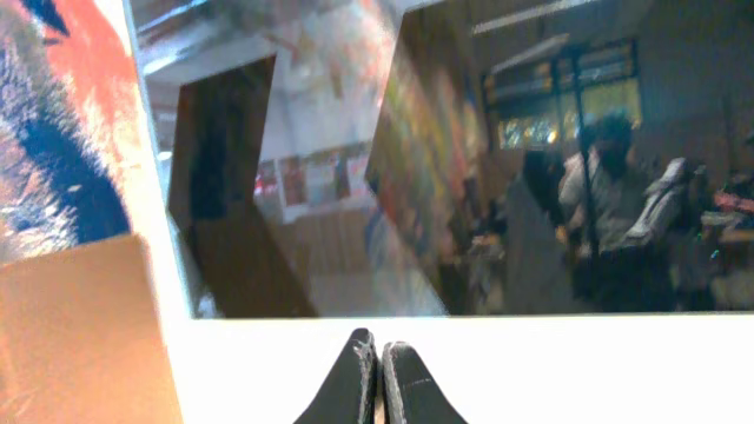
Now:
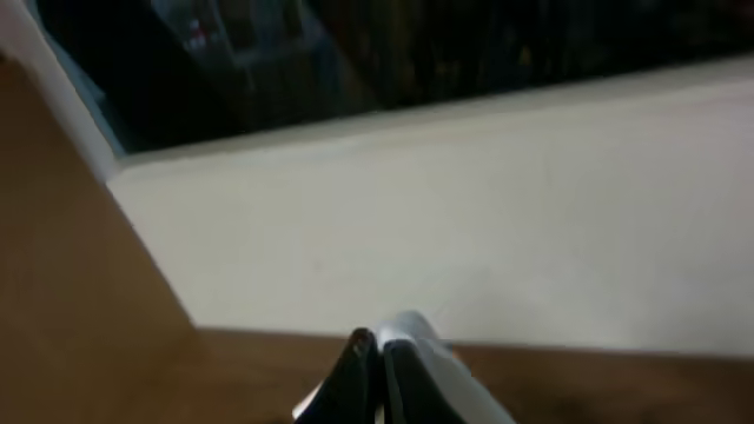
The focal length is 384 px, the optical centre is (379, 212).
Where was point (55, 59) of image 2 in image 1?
[166, 233]
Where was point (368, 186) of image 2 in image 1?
hidden
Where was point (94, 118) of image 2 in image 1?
[179, 282]
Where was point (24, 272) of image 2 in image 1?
out of view
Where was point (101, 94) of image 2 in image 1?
[193, 264]
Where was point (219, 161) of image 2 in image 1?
[283, 341]
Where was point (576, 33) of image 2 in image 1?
[631, 273]
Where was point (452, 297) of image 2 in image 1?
out of view
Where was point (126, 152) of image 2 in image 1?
[198, 316]
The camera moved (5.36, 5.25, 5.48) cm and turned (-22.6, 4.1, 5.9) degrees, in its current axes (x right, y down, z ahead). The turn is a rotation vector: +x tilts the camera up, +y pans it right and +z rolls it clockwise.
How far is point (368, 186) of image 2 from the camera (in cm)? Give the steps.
Same point in image 1: hidden, so can't triangulate
Depth by eye: about 53.2 cm
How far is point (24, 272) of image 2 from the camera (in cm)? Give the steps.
Same point in image 1: out of view, so can't triangulate
Depth by eye: about 55.5 cm
